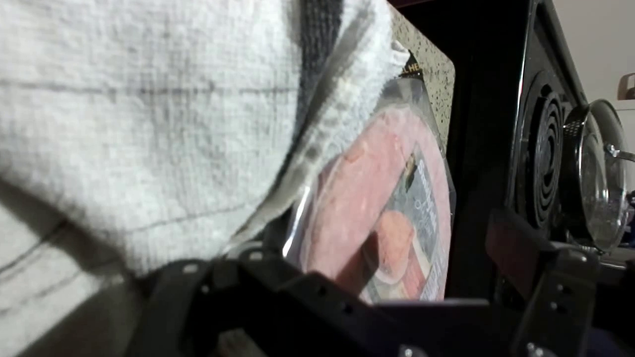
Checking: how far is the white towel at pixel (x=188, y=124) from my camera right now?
roughly 10.2 cm
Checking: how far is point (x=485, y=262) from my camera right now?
roughly 29.8 cm
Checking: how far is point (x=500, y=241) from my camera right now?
roughly 14.8 cm
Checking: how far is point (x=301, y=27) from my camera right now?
roughly 11.5 cm
